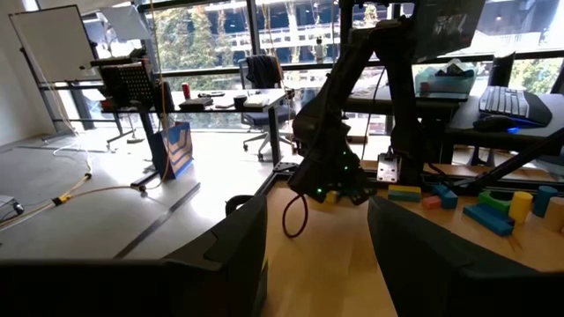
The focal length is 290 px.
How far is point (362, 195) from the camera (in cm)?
57.8
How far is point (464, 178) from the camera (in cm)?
72.2
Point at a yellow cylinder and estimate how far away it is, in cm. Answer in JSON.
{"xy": [522, 202], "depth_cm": 56.9}
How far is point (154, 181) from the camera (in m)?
2.87
